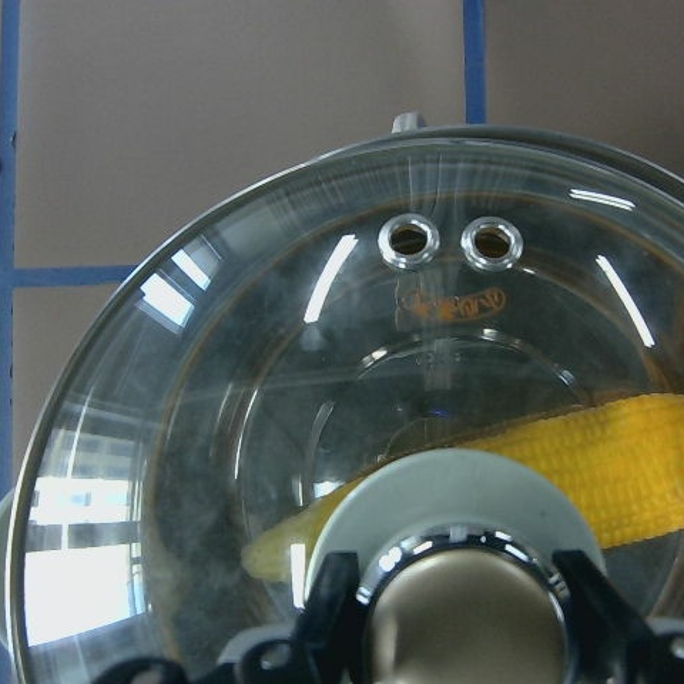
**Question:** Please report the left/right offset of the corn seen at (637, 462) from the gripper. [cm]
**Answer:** right by 6.9 cm

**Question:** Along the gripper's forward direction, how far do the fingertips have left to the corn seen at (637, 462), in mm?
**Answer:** roughly 71 mm

